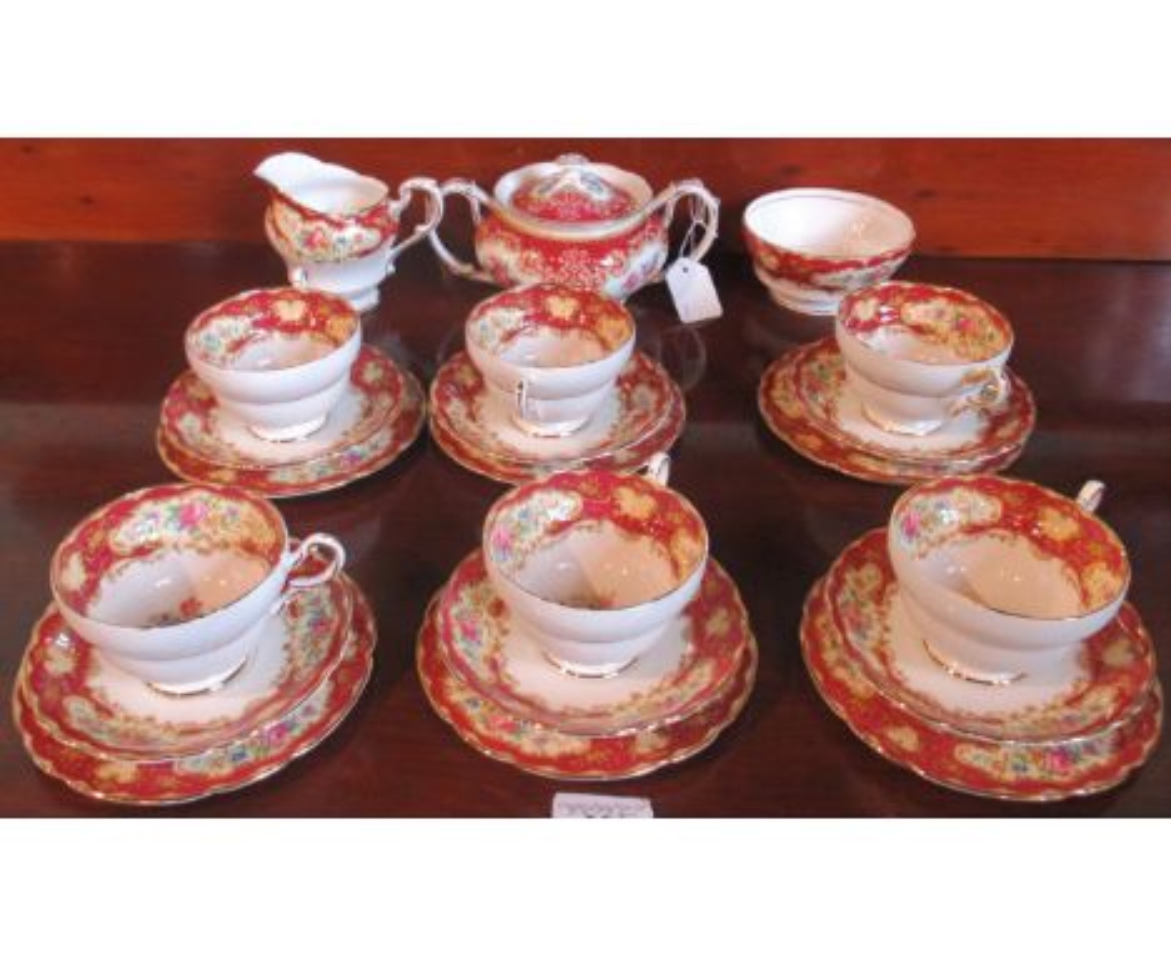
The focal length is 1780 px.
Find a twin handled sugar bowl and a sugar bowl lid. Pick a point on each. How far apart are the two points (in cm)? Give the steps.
Twin handled sugar bowl: pixel (576, 226), depth ≈ 102.3 cm
Sugar bowl lid: pixel (574, 191), depth ≈ 104.4 cm
Gap across the image ≈ 2.4 cm
Depth gap = 104.4 - 102.3 = 2.1 cm
Total distance = √(gap across the image² + depth gap²) = √(2.4² + 2.1²) = 3.2 cm
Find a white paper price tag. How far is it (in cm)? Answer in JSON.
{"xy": [601, 807], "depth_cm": 75.5}
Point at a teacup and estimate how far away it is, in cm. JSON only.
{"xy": [181, 581], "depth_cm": 82.4}
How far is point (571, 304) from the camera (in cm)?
98.7
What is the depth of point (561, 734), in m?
0.766
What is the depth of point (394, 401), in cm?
97.8
